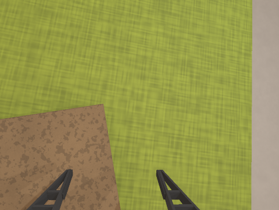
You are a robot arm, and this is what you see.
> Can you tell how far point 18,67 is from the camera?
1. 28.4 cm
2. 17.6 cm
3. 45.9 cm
2
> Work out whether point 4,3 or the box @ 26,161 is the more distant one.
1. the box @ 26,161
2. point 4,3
2
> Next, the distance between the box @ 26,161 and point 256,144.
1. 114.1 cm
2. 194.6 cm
1
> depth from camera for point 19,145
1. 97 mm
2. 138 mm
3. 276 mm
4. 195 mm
2
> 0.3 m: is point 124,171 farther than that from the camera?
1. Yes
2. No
2
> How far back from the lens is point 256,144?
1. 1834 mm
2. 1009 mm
2
